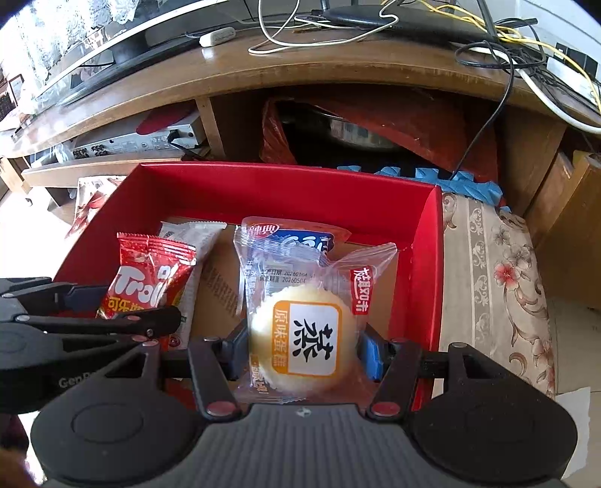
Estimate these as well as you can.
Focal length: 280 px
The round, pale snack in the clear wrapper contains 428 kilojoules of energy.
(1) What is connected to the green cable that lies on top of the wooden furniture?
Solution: No green cable is visible; the cables are white, yellow and black.
(2) the depth at the floral cloth at (495,284) in millimeters? Tell me briefly.
Solution: About 194 mm.
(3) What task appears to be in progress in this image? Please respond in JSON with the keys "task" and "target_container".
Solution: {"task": "picking up or placing a packaged snack with a gripper", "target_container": "box"}
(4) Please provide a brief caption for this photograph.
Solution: Gripper over packaged snacks in a box
(5) Find the distance between the spot at pixel (324,282) and the camera. Report lengths in millimeters. Tell me briefly.
Solution: Roughly 123 mm from the viewpoint.
(6) Camera distance of the spot at pixel (178,315) in millimeters? Tell me briefly.
Solution: Looks like 161 mm.
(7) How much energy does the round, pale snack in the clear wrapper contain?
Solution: The round, pale snack contains 428 kilojoules of energy.
